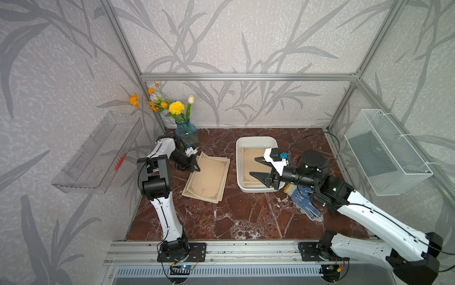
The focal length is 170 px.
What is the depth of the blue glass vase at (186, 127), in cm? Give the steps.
Physical span ≈ 11.3 cm
Endpoints: (176, 127), (195, 127)
Span in pixels = 195 − 176 = 19 px
Distance from the camera = focal length × physical span / span in pixels = 170 × 11.3 / 19 = 101.1 cm
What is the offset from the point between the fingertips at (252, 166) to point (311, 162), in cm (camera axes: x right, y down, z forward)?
14.8, -2.8, -13.6
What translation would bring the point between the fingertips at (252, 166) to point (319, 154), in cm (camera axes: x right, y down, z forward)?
17.8, -4.8, -12.0
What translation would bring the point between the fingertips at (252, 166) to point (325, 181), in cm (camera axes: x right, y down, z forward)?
21.0, 3.4, -9.0
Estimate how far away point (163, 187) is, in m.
0.563
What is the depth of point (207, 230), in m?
0.811
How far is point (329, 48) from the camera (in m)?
0.872
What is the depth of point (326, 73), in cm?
97.0
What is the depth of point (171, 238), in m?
0.638
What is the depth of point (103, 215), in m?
0.733
